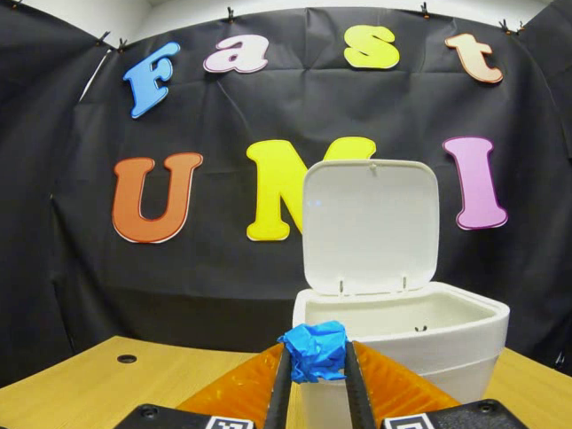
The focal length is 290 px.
Operator: Compute the depth difference, the point at (376, 26) minus the point at (482, 69). Give it in inches. Round it.
Robot: Roughly 7 inches farther from the camera.
Operator: Depth reading at the table @ (112, 389)? Give it in inches. Round it.
Robot: It's about 16 inches away.
Operator: Give a pixel on the bin, and its distance along the optical axis in inches.
Robot: (408, 346), 7 inches
Operator: What distance separates the crumpled paper from the camera? Give it in inches. Round it.
Robot: About 5 inches.
